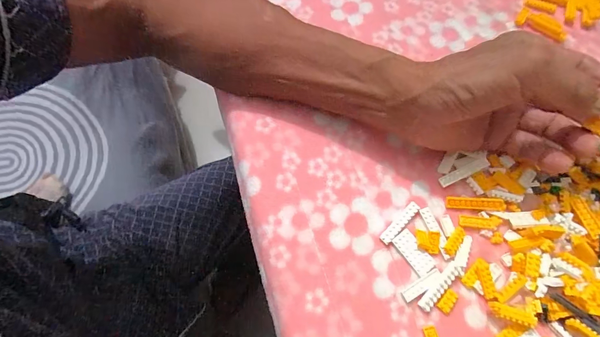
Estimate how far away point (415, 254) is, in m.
0.227
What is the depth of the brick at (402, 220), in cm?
24.1
